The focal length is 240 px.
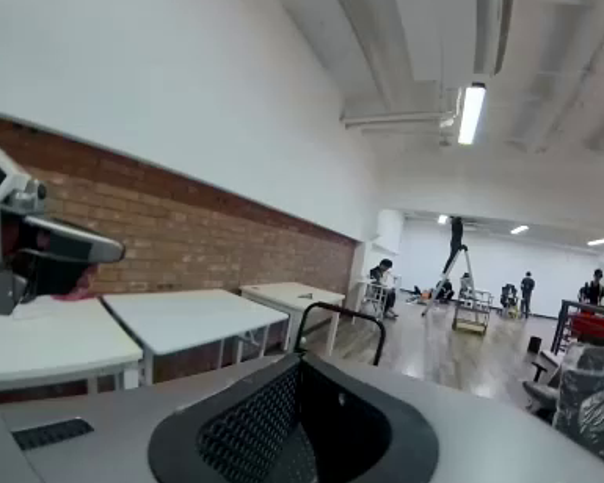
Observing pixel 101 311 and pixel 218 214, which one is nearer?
pixel 101 311

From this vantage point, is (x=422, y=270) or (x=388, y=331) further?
(x=422, y=270)

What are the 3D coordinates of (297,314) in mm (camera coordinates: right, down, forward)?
(-30, 485, 1519)

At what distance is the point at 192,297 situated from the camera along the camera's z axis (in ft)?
4.185

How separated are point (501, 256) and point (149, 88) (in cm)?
769.3

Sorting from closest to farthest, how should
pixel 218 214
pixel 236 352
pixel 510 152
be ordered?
1. pixel 218 214
2. pixel 236 352
3. pixel 510 152

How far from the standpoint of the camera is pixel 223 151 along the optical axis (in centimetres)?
130.2

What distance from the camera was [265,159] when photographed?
164.2 centimetres

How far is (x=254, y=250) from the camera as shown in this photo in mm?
1889

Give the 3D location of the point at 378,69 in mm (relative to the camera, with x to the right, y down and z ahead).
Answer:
(869, -1935, 2234)

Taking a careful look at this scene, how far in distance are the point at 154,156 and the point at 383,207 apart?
383.6 centimetres

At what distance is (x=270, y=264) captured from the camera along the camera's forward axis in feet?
6.890

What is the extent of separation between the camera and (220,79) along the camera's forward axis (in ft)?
3.844

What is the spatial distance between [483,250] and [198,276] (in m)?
7.050

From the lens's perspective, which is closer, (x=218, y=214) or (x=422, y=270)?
(x=218, y=214)

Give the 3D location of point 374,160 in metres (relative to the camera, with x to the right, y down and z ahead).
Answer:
(1.316, -1.473, 4.063)

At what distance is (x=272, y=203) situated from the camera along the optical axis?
1.781m

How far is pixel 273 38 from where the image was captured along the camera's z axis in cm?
145.7

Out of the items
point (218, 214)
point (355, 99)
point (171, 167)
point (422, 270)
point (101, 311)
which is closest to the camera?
point (101, 311)

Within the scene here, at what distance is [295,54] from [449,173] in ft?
10.549

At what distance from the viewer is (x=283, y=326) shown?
7.974 ft

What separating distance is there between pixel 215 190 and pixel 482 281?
6.911 m

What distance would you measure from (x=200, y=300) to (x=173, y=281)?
0.208 meters
